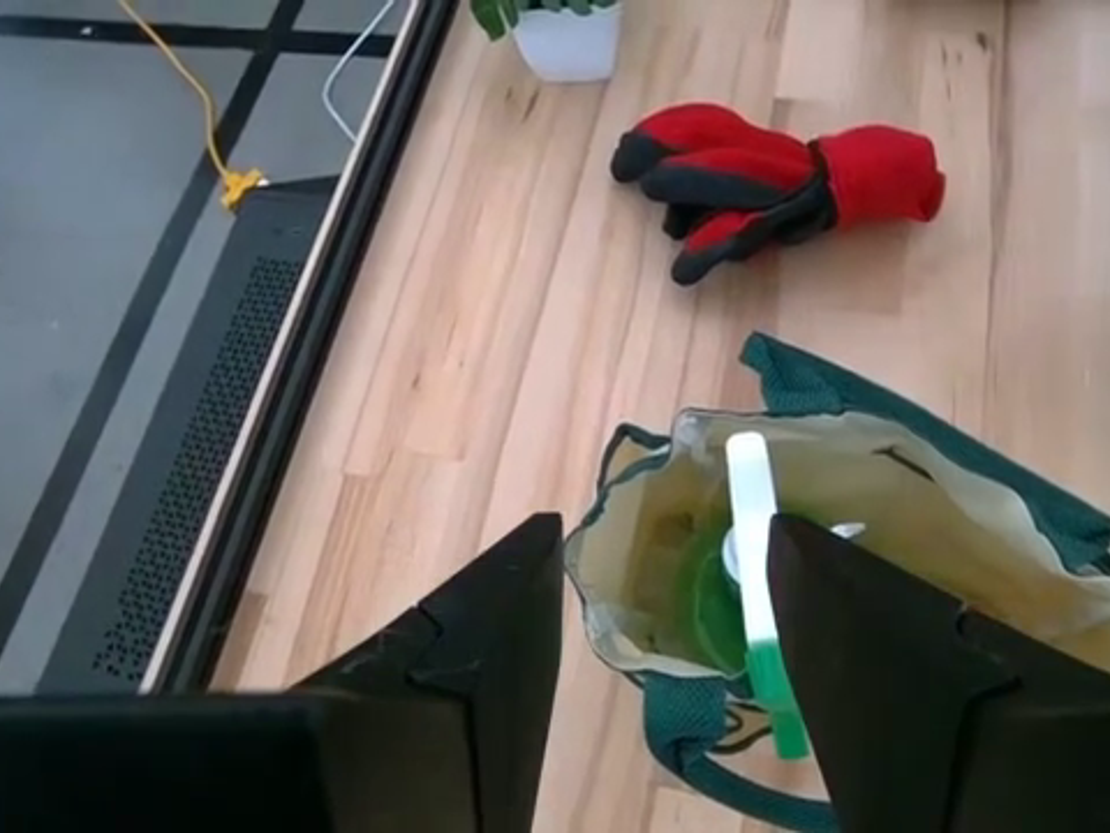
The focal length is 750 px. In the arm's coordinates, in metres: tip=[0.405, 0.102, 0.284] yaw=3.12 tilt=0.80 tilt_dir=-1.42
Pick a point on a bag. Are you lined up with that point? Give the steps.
Bag: pixel (877, 466)
Going straight down, the gripper lands at: (712, 669)
Error right in the picture ≈ 0.059 m
Error up in the picture ≈ 0.066 m
Picture right, in the arm's axes = (cos(yaw), sin(yaw)) = (cos(3.12), sin(3.12)) = (-1.000, 0.022)
Picture up, in the arm's axes = (-sin(yaw), cos(yaw)) = (-0.022, -1.000)
Move = error right × picture right + error up × picture up = 0.059 × (-1.000, 0.022) + 0.066 × (-0.022, -1.000) = (-0.060, -0.065) m
New position = tip + move = (0.405, 0.102) + (-0.060, -0.065) = (0.345, 0.037) m
Distance to move = √((-0.060)² + (-0.065)²) = 0.088 m
Lined up (within 0.02 m)? 0.088 ≥ 0.02, so no
